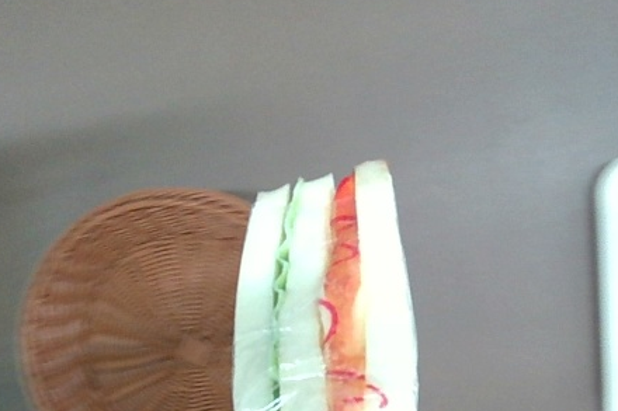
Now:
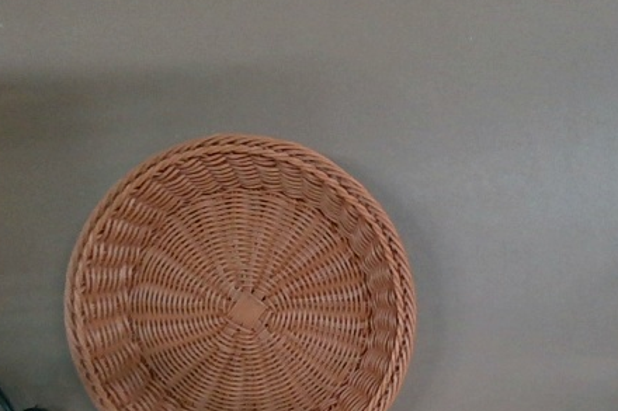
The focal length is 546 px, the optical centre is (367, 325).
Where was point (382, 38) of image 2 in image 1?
[287, 68]
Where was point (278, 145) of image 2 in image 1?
[193, 194]
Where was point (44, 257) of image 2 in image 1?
[3, 320]
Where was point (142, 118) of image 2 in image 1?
[71, 178]
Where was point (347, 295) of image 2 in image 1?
hidden
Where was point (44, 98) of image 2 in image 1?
out of view
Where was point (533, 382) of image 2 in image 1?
[481, 386]
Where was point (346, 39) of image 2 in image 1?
[252, 74]
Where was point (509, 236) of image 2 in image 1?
[439, 247]
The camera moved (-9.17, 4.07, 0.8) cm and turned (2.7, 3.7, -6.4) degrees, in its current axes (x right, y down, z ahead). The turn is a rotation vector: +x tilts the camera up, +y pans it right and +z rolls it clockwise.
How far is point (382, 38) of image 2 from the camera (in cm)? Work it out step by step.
Match in image 1: (287, 68)
Lens distortion: small
With the camera's turn undone = (287, 68) rotated by (-2.7, -3.7, 6.4) degrees = (280, 87)
Parallax in x = 280 − 382 = -102 px
Pixels from centre = 280 − 367 = -87 px
Depth = (focal length × move right − pixels from centre × move ahead) ÷ parallax = (546 × (-9.17) − (-87) × 0.8) ÷ (-102) = (-5006.82 − (-69.6)) ÷ (-102) = -4937.22 ÷ (-102) = 48.4 cm
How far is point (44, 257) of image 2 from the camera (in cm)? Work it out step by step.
Match in image 1: (3, 320)
Lens distortion: small
With the camera's turn undone = (3, 320) rotated by (-2.7, -3.7, 6.4) degrees = (-48, 302)
Parallax in x = -48 − 44 = -92 px
Pixels from centre = -48 − 367 = -415 px
Depth = (focal length × move right − pixels from centre × move ahead) ÷ parallax = (546 × (-9.17) − (-415) × 0.8) ÷ (-92) = (-5006.82 − (-332)) ÷ (-92) = -4674.82 ÷ (-92) = 50.8 cm
